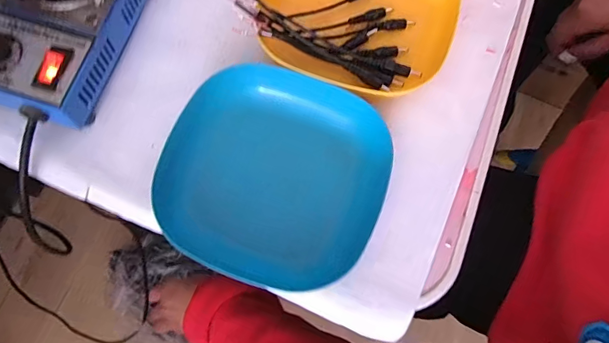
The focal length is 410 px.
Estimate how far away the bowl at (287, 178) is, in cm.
27.2
